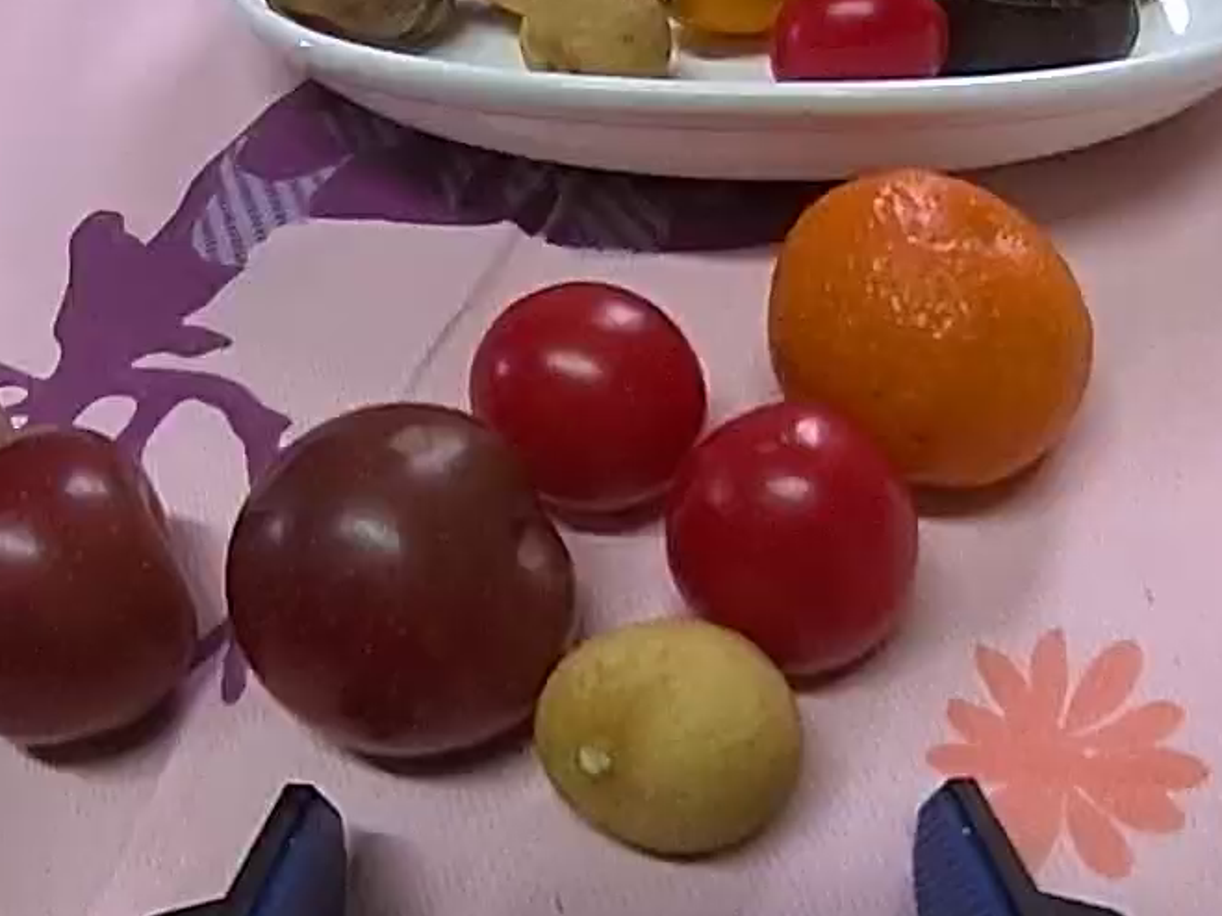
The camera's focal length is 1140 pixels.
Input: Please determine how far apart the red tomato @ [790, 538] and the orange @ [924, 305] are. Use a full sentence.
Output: The actual distance between the red tomato @ [790, 538] and the orange @ [924, 305] is close to 3.6 cm.
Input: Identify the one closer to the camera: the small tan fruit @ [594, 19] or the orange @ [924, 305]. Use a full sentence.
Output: Between the small tan fruit @ [594, 19] and the orange @ [924, 305], the one that comes first in depth is the orange.
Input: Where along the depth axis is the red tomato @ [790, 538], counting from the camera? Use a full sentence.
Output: Relative to the camera, the red tomato @ [790, 538] sits at a depth of 12.3 cm.
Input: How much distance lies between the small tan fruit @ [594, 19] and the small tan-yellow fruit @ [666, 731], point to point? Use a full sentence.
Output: The distance of the small tan fruit @ [594, 19] from the small tan-yellow fruit @ [666, 731] is about 13.6 cm.
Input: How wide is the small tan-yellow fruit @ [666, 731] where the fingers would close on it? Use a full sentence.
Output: The breadth of the small tan-yellow fruit @ [666, 731] is about 2.7 cm.
